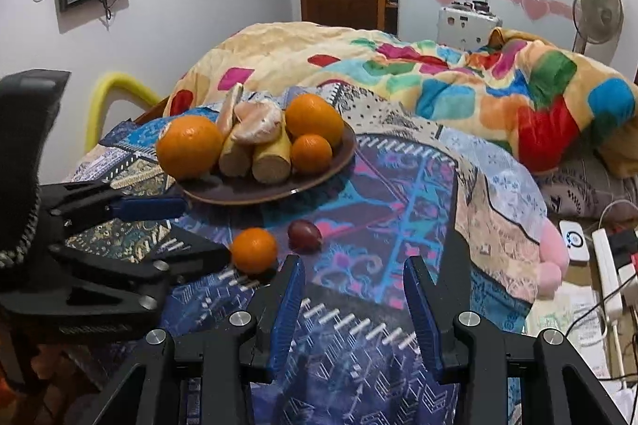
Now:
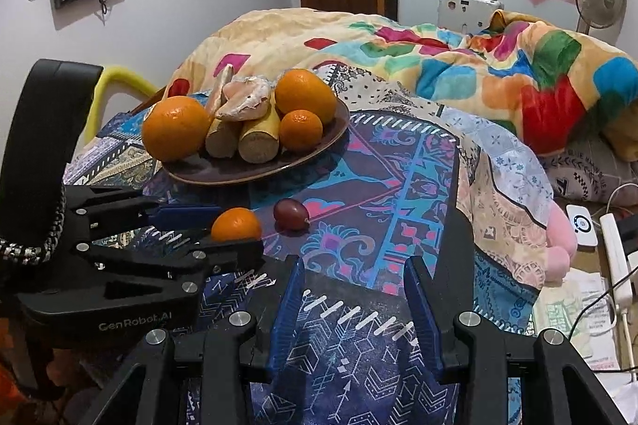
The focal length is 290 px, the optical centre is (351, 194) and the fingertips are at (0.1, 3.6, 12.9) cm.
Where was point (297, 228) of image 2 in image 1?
[310, 247]
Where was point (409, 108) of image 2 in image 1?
[411, 132]
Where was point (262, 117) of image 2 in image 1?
[275, 140]
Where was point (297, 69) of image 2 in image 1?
[304, 91]
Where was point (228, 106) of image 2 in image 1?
[242, 128]
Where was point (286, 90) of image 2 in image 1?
[297, 113]
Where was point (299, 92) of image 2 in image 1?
[310, 116]
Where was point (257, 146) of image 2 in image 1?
[270, 168]
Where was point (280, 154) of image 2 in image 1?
[291, 175]
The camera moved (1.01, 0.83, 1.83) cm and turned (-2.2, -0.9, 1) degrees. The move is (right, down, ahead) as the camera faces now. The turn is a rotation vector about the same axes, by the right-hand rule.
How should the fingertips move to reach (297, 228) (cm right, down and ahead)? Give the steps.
Same point in image 1: (310, 247)
Lens distortion: small
With the camera's turn undone = (310, 247) rotated by (2.2, 0.9, -1) degrees = (316, 236)
Disparity in x = 316 - 297 = 19 px
Pixels from centre = 316 - 351 = -35 px
Depth = (focal length * move right - pixels from centre * move ahead) / disparity = (290 * 1.01 - (-35) * 1.83) / 19 = (292.9 - (-64.05)) / 19 = 356.95 / 19 = 18.8 cm
Right of the camera = (x - centre x) * depth / focal length = (297 - 351) * 18.8 / 290 = -3.5 cm
Down from the camera = (y - centre y) * depth / focal length = (228 - 194) * 18.8 / 290 = 2.2 cm
Offset = (right, down, depth) - fingertips = (-3.5, 2.2, 18.8) - (0.1, 3.6, 12.9) = (-3.6, -1.4, 5.9) cm
If I closed now, would that point be between the fingertips? no
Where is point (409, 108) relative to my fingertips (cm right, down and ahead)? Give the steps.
Same point in image 1: (411, 132)
Lens distortion: too large to triangulate
Estimated depth ~ 30.4 cm
Right of the camera ~ 6.3 cm
Down from the camera ~ -9.4 cm
Offset = (right, down, depth) - fingertips = (6.3, -9.4, 30.4) - (0.1, 3.6, 12.9) = (6.2, -13.0, 17.5) cm
If I closed now, would that point be between the fingertips? no
